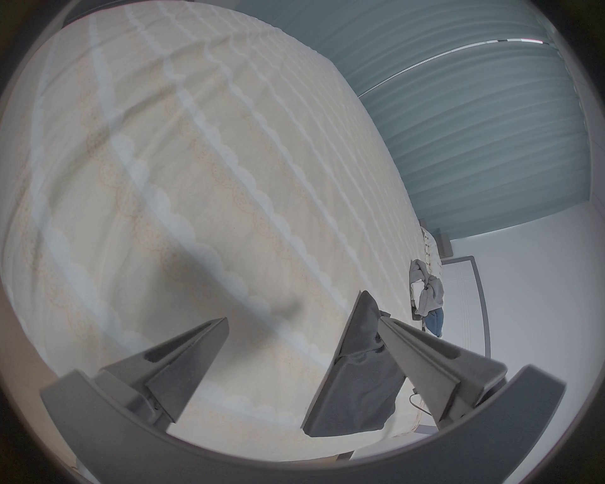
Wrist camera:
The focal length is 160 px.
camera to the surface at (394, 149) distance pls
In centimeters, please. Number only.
116.3
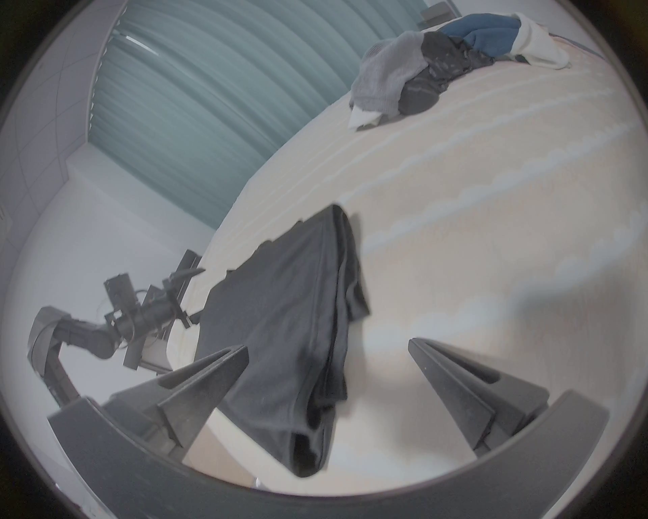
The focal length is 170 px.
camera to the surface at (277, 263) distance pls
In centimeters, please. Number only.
18.5
